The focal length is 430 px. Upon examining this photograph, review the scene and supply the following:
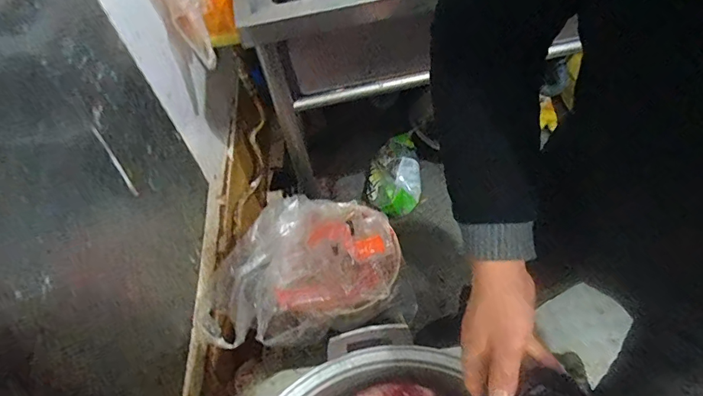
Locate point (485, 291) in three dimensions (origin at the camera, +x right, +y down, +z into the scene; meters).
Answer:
(0.126, 0.087, 0.405)

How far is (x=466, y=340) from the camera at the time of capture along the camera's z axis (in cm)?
42.2

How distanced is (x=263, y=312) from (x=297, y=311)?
0.07 m

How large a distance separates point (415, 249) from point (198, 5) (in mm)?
917

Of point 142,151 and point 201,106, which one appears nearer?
point 142,151

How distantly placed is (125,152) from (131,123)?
0.05m

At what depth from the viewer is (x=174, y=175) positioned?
84.8 cm

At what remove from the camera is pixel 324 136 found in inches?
57.61

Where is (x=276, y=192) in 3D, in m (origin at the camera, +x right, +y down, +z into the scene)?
(-0.262, -0.018, 1.530)

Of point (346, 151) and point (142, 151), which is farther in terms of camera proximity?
point (346, 151)

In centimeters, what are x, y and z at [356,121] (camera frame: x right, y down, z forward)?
(1.8, -26.5, 149.7)

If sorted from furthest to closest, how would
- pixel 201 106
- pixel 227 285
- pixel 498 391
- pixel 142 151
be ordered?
1. pixel 201 106
2. pixel 227 285
3. pixel 142 151
4. pixel 498 391

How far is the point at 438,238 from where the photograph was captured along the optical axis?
1.42 m

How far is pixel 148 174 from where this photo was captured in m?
0.76

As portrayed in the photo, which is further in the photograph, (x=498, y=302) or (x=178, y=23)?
(x=178, y=23)

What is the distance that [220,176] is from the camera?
1157 mm

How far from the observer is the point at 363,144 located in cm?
155.7

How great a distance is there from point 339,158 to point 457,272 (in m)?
0.56

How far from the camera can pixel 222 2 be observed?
0.91 meters

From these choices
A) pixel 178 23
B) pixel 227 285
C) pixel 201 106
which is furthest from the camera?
pixel 201 106

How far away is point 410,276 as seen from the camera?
135.8 centimetres

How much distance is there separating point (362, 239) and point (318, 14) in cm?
50.4

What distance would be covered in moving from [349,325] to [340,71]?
1.969 ft
